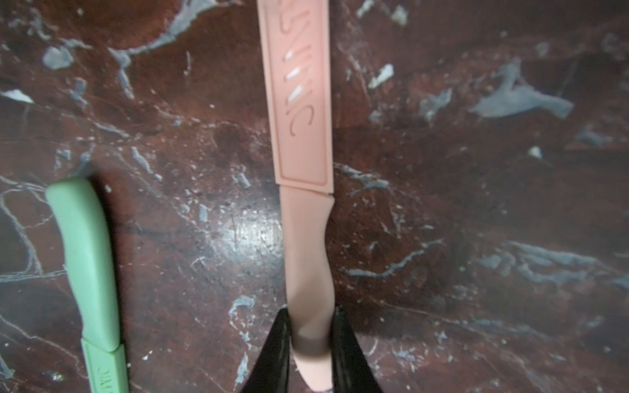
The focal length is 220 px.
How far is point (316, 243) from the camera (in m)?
0.083
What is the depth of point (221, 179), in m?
0.086
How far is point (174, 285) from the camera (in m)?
0.105
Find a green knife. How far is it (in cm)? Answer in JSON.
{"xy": [70, 195], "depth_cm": 8.7}
